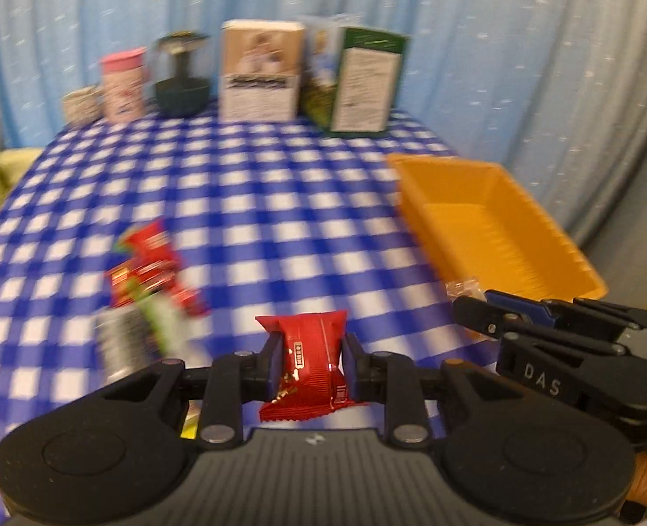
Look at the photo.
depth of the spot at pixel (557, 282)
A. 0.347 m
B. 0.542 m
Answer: A. 0.347 m
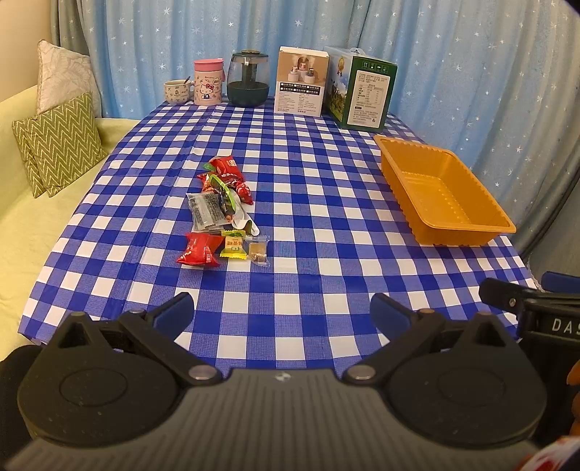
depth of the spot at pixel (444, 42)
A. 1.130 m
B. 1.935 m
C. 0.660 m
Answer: C. 0.660 m
